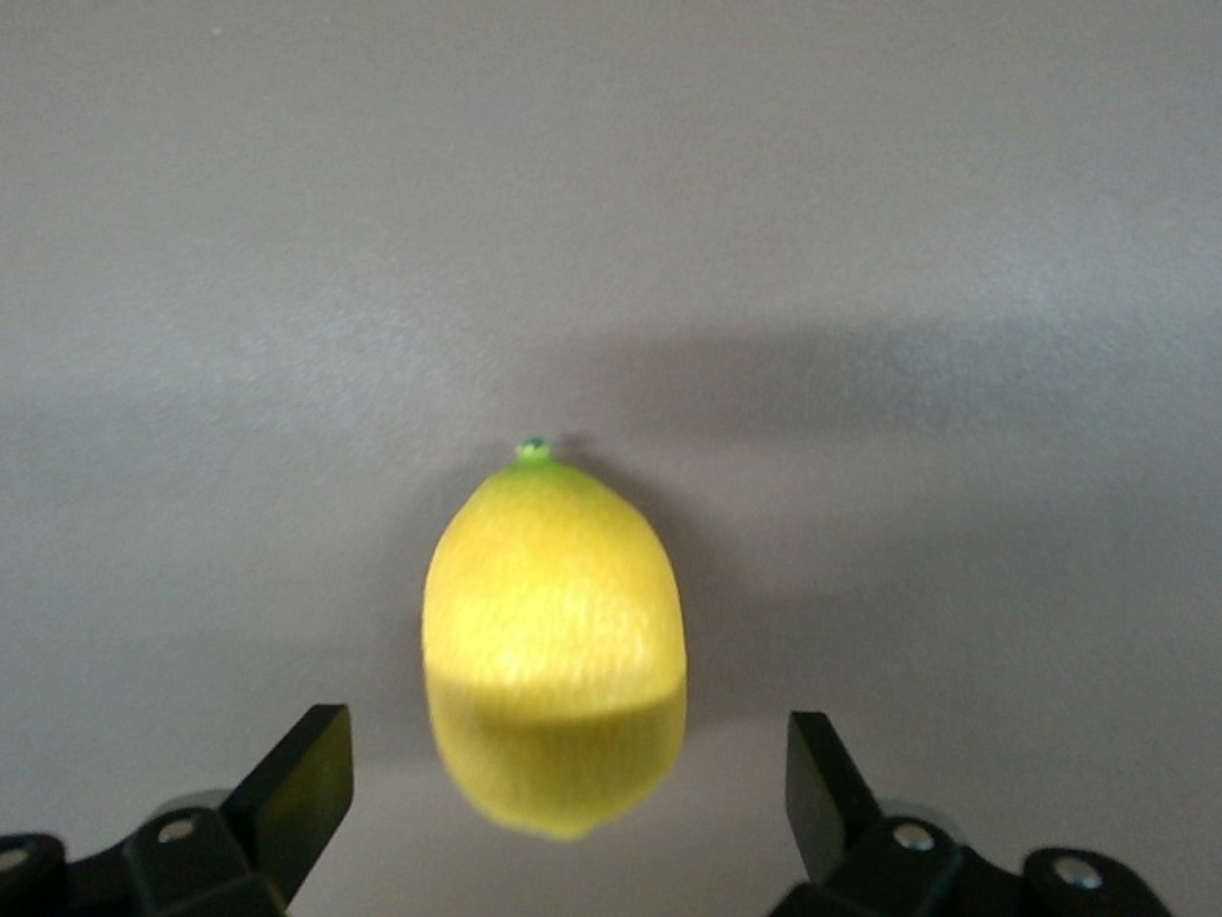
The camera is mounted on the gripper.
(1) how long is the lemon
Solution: I'd say 0.087 m.
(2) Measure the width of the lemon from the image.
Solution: Around 0.059 m across.
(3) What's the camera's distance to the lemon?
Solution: The depth is 0.156 m.
